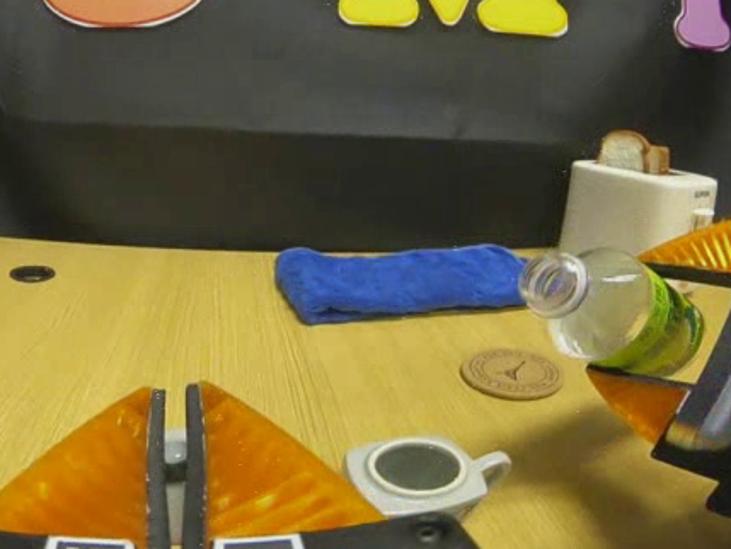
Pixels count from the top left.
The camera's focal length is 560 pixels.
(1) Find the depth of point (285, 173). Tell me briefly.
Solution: From where the picture was taken, point (285, 173) is about 68.9 centimeters away.
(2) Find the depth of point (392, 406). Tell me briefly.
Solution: From where the picture was taken, point (392, 406) is about 38.9 centimeters away.
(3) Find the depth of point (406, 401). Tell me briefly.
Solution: From where the picture was taken, point (406, 401) is about 39.9 centimeters away.
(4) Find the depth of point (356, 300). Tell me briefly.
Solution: From where the picture was taken, point (356, 300) is about 53.3 centimeters away.
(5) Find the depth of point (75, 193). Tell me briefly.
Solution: From where the picture was taken, point (75, 193) is about 66.1 centimeters away.
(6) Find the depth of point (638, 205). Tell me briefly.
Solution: From where the picture was taken, point (638, 205) is about 59.7 centimeters away.
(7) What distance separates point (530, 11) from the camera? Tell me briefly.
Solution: From the viewpoint of this photo, point (530, 11) is 66.5 centimeters away.
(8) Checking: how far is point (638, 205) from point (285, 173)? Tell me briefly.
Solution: The vector from point (638, 205) to point (285, 173) has a length of 45.5 centimeters.
